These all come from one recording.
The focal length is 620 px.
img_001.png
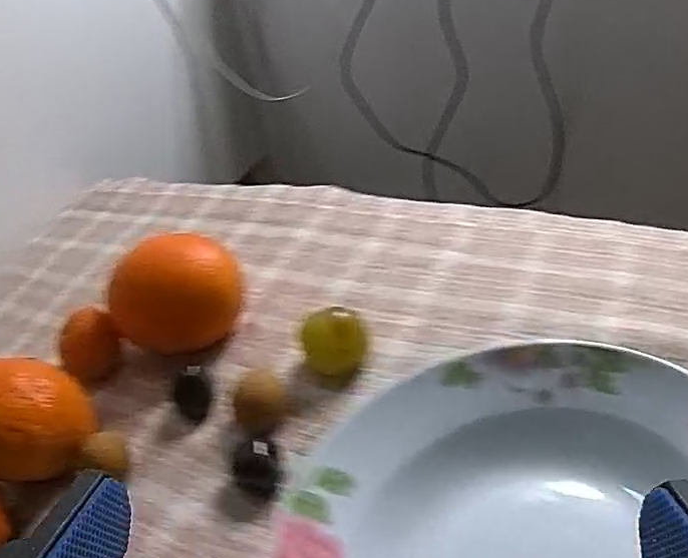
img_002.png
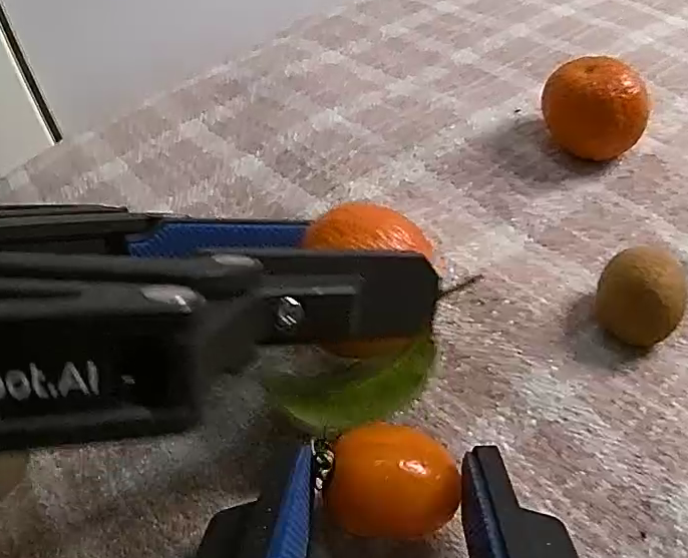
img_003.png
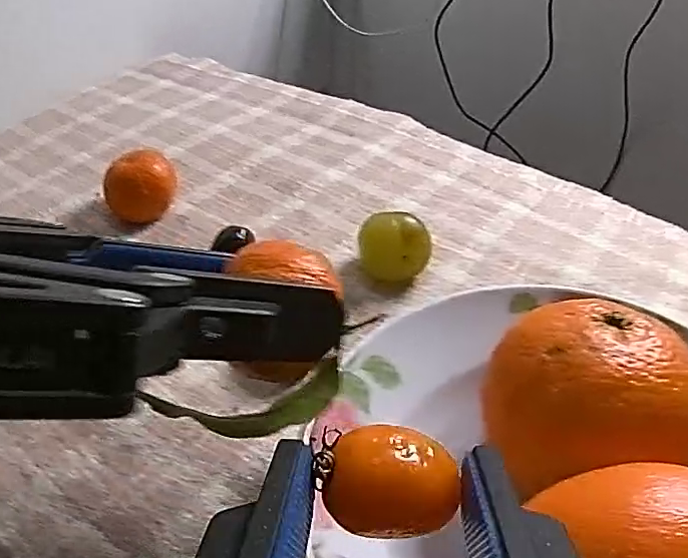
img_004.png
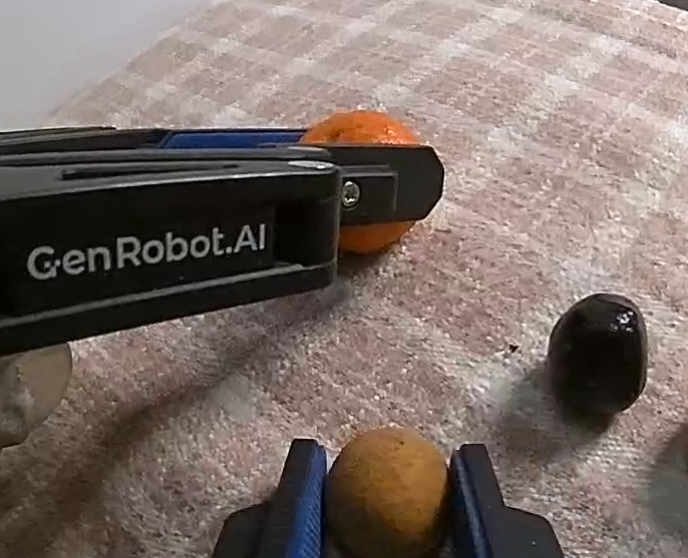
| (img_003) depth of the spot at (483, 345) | 22.0 cm |
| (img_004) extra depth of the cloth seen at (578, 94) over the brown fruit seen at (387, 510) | 9.6 cm |
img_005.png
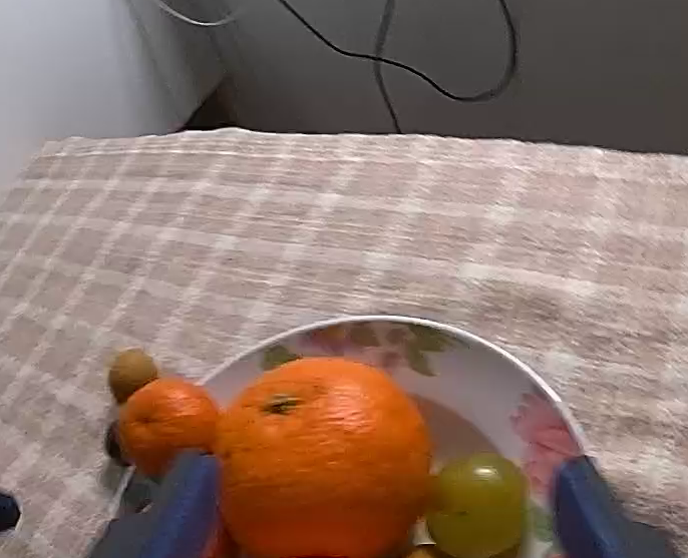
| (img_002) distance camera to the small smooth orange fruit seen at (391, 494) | 11.0 cm |
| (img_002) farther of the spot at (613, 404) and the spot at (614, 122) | the spot at (614, 122) |
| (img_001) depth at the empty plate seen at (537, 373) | 23.5 cm |
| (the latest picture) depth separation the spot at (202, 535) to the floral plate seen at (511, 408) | 10.2 cm |
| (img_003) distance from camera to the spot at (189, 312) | 11.4 cm |
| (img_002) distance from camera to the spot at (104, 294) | 7.4 cm |
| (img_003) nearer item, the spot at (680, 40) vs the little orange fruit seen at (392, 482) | the little orange fruit seen at (392, 482) |
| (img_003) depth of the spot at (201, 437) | 20.8 cm |
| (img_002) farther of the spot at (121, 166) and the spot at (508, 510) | the spot at (121, 166) |
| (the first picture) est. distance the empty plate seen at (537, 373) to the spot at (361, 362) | 8.9 cm |
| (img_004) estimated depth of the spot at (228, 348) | 15.8 cm |
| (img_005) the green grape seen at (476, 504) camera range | 16.8 cm |
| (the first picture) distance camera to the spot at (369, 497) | 21.4 cm |
